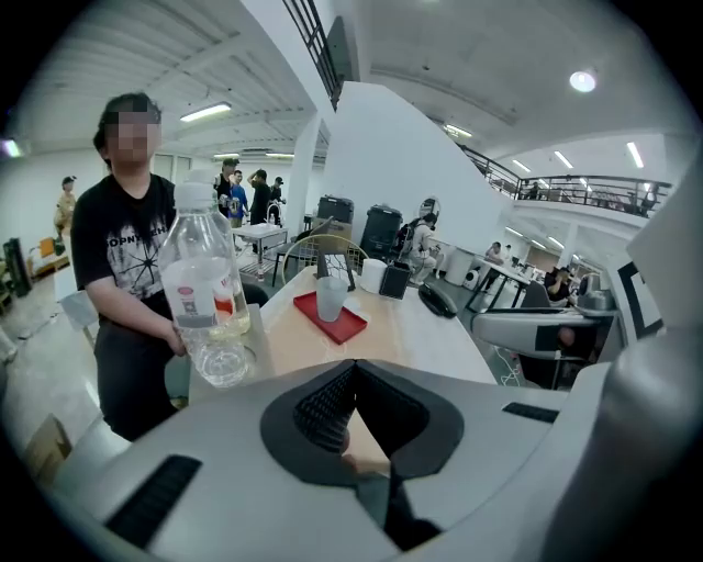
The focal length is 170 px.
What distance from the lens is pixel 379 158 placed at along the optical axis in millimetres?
2661

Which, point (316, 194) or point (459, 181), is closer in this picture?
point (459, 181)

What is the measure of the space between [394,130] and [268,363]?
380.4cm

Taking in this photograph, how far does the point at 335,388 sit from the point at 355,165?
343.7cm

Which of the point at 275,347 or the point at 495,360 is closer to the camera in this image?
the point at 275,347

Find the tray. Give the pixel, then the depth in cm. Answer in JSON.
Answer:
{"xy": [343, 324], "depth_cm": 41.6}

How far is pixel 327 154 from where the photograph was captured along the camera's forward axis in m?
2.682

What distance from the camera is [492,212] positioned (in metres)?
2.858

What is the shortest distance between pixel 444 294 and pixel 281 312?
0.565m

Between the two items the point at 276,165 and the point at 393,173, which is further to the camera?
the point at 276,165

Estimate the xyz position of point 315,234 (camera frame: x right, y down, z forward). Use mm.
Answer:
(-312, -387, 1358)

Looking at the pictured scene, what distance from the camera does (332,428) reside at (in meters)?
0.075

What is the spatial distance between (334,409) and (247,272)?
8.018ft

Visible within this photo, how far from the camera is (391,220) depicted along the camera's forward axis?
250.7 cm

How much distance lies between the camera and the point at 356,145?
8.509 ft

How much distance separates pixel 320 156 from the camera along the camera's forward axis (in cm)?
365.0

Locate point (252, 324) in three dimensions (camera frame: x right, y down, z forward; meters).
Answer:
(-0.179, 0.079, 0.264)

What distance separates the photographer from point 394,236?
2.551 m

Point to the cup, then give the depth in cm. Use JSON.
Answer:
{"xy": [328, 299], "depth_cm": 38.8}
